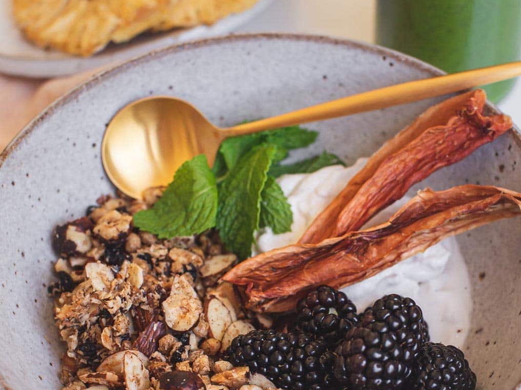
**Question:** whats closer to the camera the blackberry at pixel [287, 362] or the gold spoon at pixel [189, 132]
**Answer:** The blackberry.

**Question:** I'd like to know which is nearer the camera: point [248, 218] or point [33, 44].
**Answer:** Point [248, 218].

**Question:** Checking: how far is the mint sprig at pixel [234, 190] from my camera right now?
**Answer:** 0.433 meters.

